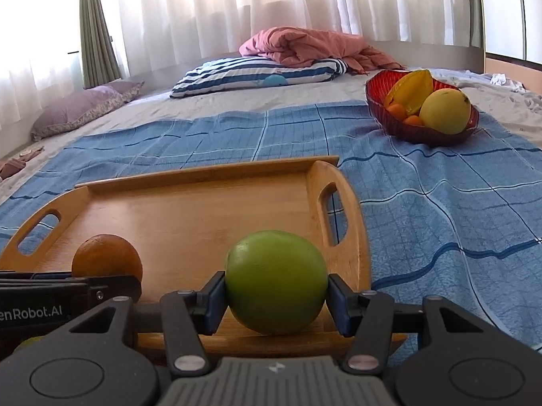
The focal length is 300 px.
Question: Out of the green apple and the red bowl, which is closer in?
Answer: the green apple

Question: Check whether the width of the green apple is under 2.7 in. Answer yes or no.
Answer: yes

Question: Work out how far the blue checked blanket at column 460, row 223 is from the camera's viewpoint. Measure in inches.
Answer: 9.4 in

